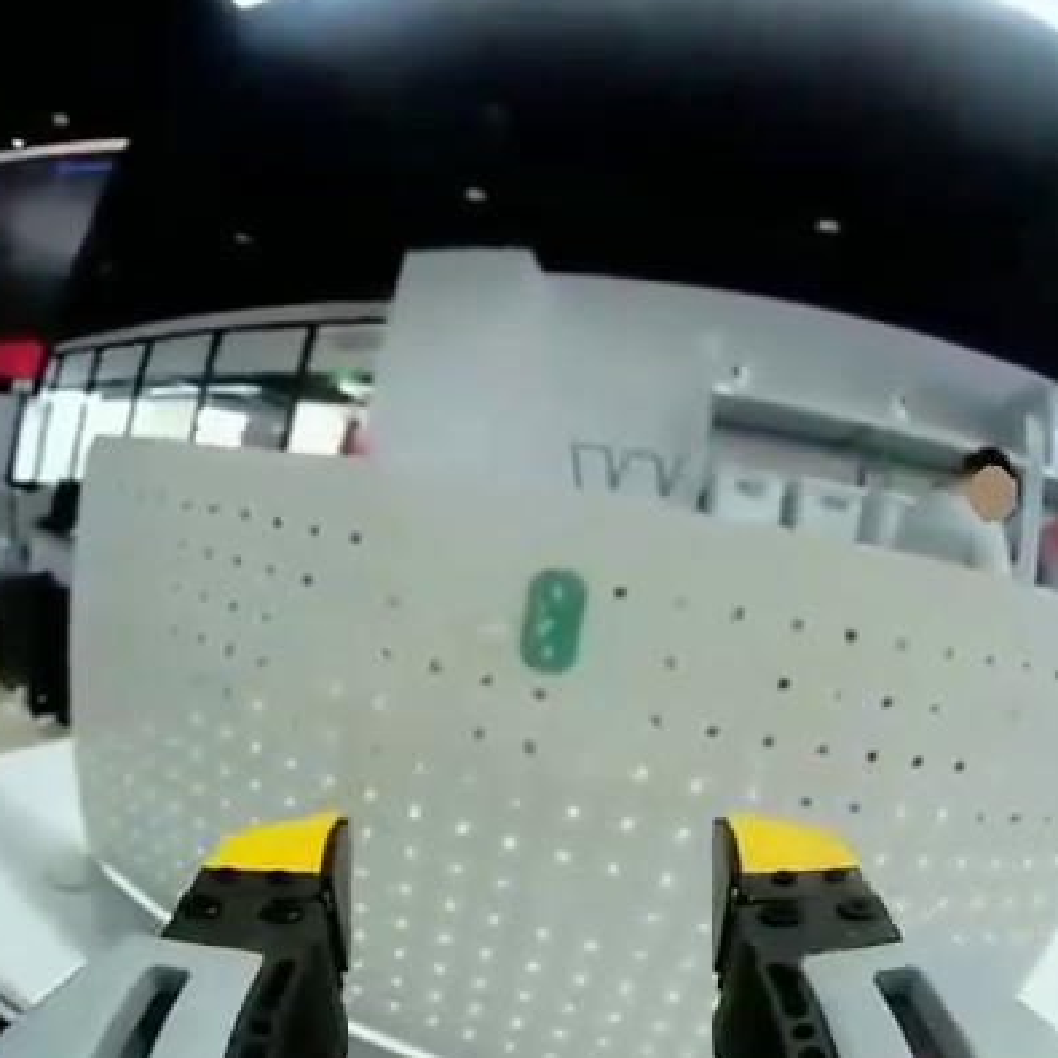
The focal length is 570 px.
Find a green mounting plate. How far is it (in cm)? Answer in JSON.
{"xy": [553, 620], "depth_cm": 24.3}
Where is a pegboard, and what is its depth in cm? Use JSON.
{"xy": [737, 700], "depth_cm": 22.4}
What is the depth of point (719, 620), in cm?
22.6
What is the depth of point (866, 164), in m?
1.475
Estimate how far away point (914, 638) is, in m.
0.205
